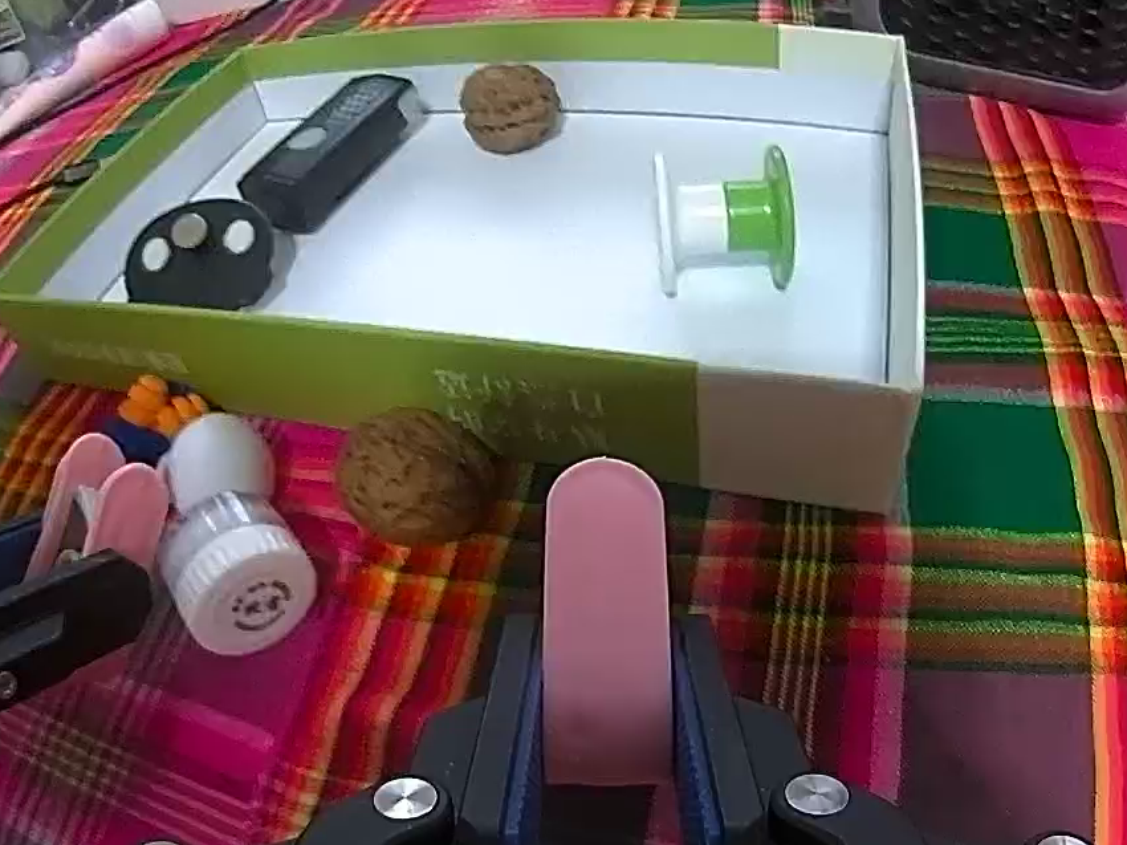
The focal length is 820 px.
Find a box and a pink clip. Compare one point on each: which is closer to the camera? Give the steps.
Box: at (481, 289), depth ≈ 20.5 cm
Pink clip: at (606, 541), depth ≈ 11.5 cm
Comparison: 11.5 < 20.5
Closer to the camera: pink clip
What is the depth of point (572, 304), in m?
0.197
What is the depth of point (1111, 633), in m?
0.126
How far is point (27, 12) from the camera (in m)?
0.437
